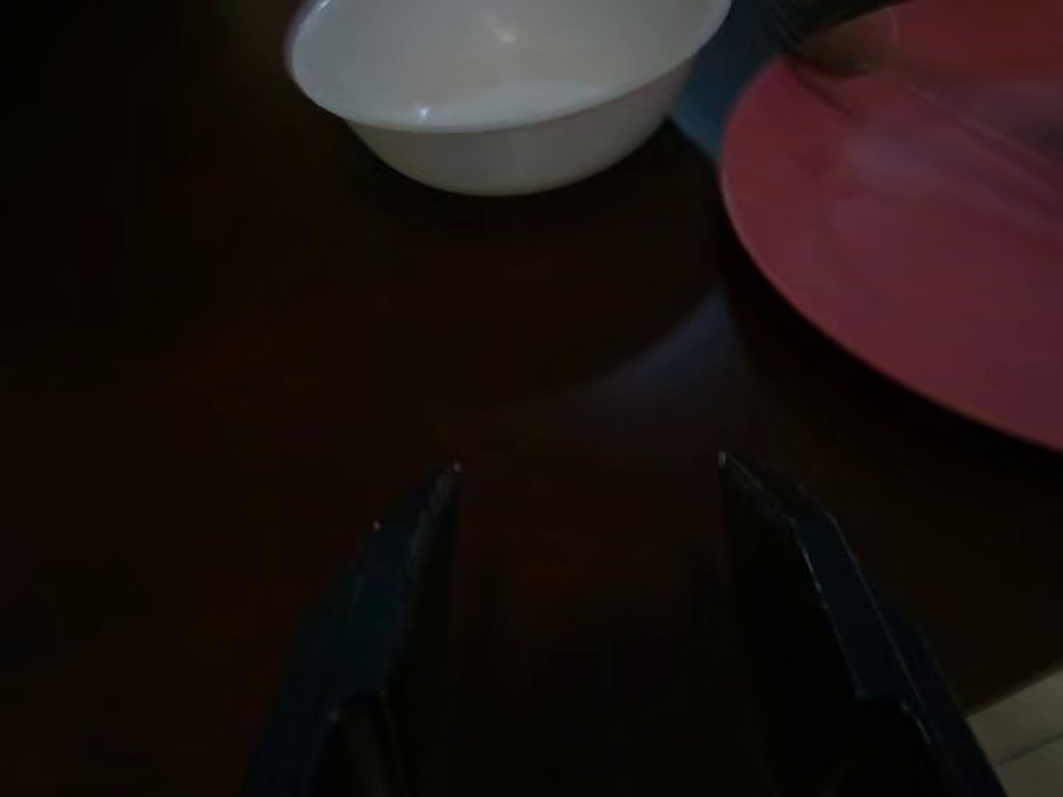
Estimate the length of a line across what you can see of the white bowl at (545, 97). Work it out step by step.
Real span ~ 11.9 cm
Edge pixels: (309, 97), (675, 97)
Span in the image = 675 - 309 = 366 px
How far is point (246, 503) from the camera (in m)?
0.188
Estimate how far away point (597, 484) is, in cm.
17.6
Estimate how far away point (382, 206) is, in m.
0.257
